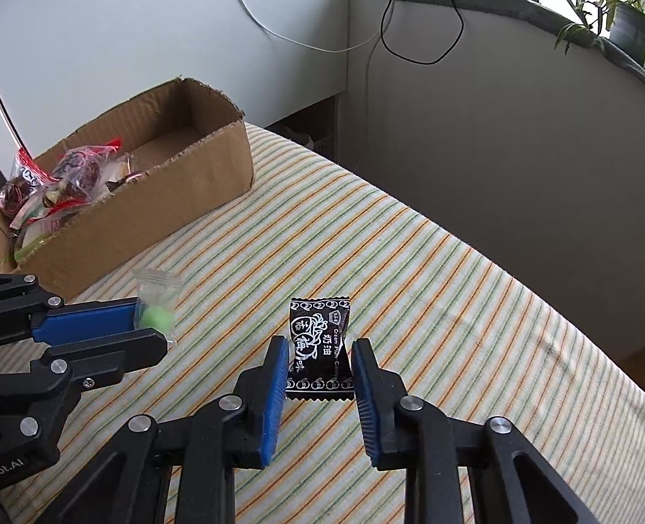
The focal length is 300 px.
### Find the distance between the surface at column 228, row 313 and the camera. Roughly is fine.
17 cm

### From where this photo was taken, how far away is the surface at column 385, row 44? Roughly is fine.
46 cm

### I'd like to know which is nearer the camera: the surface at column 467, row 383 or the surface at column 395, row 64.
the surface at column 467, row 383

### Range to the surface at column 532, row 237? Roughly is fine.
49 cm

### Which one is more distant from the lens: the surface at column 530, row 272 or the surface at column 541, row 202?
the surface at column 530, row 272

